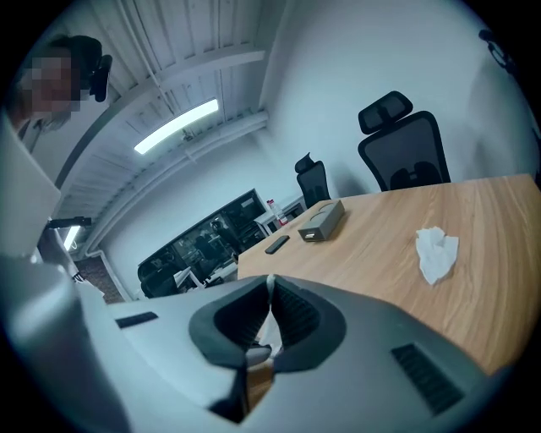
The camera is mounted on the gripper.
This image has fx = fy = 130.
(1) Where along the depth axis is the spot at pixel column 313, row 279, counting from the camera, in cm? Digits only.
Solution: 32.2
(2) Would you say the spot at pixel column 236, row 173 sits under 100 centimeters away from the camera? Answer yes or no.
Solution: No
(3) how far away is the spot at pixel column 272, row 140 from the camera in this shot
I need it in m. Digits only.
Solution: 2.571
